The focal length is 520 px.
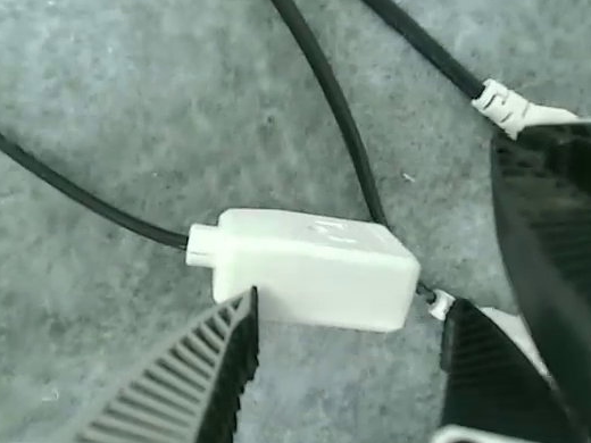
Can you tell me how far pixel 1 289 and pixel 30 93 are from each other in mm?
41

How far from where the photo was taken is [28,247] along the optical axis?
106 millimetres

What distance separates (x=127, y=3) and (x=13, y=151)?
3.6 centimetres

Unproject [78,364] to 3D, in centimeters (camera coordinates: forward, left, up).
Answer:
(11.6, 4.8, -3.2)

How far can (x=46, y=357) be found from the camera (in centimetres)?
11.4

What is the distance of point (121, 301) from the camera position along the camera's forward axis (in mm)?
114

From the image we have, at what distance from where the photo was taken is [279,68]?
0.109 m

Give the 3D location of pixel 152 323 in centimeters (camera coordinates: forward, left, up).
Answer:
(11.7, 3.2, -2.3)

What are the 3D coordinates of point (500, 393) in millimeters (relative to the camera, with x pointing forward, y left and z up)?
(93, -36, -30)

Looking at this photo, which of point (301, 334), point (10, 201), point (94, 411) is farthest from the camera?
point (301, 334)

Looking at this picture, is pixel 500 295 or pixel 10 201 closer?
pixel 10 201

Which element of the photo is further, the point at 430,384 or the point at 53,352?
the point at 430,384

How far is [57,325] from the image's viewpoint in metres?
0.112

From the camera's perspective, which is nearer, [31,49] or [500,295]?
[31,49]

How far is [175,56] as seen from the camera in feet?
0.339

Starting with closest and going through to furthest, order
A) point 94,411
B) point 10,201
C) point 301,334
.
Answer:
point 94,411 → point 10,201 → point 301,334

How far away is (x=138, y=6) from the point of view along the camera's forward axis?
0.324 ft

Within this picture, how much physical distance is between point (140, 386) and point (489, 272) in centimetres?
9.5

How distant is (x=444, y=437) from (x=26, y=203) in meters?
0.088

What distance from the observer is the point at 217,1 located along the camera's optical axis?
0.335 ft

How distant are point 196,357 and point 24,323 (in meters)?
0.043

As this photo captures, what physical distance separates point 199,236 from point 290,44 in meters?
0.046

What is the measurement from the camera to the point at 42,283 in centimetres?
10.9
